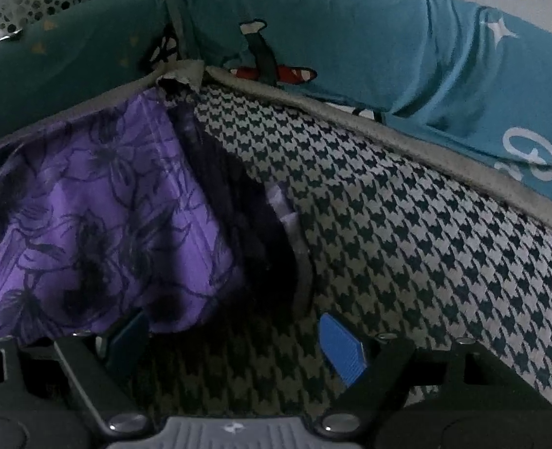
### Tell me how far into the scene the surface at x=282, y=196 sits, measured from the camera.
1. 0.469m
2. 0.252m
2.

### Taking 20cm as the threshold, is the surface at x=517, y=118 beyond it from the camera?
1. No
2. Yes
2.

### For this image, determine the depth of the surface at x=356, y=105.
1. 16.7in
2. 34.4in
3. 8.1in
1.

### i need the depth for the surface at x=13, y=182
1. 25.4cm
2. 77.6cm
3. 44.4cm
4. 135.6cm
1.

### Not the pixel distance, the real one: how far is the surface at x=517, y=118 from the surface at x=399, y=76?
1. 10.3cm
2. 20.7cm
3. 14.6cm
3.

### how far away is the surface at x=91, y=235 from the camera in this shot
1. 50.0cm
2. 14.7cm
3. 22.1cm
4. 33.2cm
3.

